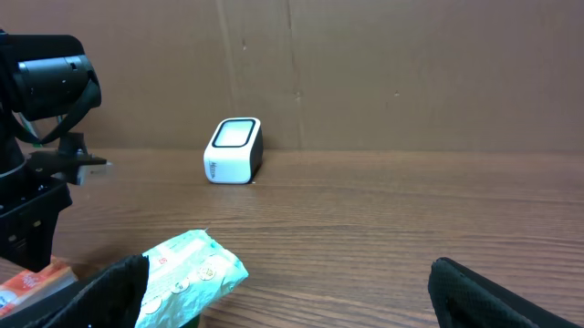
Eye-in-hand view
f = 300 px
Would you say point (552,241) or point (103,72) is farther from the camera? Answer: point (103,72)
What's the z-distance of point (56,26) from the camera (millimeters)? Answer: 692 mm
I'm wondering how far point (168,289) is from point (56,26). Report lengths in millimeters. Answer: 790 mm
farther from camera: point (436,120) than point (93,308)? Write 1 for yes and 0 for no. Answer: 1
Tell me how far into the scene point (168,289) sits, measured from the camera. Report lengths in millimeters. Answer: 202 mm
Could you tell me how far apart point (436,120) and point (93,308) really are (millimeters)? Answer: 591 mm
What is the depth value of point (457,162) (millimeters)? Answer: 527 mm
